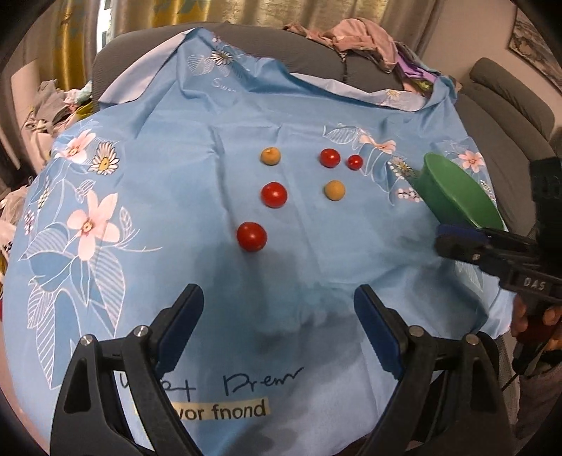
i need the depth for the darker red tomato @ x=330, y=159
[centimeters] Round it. 30 cm.
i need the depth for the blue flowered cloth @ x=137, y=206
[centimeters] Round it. 19 cm.
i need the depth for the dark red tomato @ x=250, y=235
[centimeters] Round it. 19 cm.
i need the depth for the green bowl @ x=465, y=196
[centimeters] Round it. 32 cm.
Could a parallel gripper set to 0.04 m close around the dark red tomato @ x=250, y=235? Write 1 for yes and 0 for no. 1
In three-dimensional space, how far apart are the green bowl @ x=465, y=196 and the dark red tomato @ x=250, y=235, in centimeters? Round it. 44 cm.
